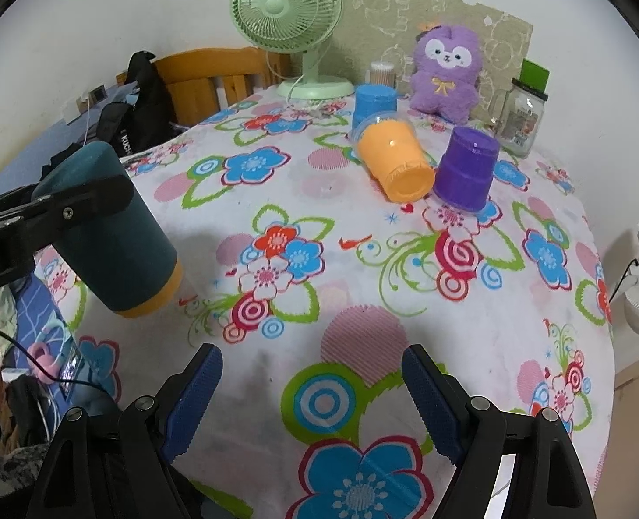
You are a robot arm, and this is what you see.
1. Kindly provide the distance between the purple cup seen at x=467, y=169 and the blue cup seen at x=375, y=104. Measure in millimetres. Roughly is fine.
139 mm
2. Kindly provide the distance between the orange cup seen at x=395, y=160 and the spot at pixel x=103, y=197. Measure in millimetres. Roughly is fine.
230 mm
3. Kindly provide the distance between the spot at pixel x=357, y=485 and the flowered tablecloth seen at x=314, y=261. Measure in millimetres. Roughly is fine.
169 mm
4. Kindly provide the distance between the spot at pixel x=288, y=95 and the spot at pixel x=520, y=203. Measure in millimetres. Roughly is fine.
464 mm
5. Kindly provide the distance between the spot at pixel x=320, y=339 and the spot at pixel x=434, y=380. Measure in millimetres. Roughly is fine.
103 mm
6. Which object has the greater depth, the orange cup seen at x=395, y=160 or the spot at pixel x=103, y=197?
the orange cup seen at x=395, y=160
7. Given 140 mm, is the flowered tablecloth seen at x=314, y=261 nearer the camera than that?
no
